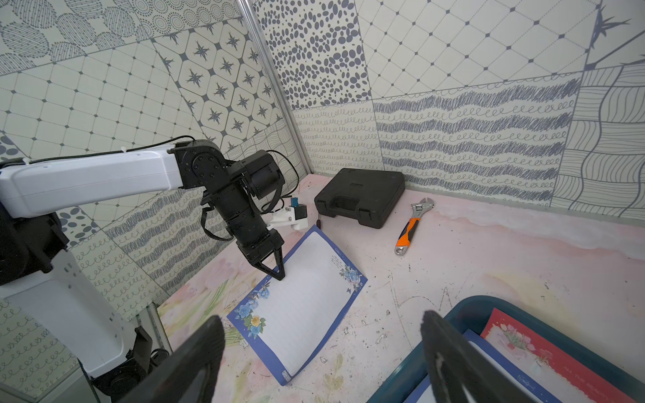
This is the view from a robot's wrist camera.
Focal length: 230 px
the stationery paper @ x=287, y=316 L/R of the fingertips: Left
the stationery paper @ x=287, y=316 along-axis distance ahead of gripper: 23.2 centimetres
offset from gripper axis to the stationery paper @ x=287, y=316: 6.4 centimetres left; 30.1 centimetres down
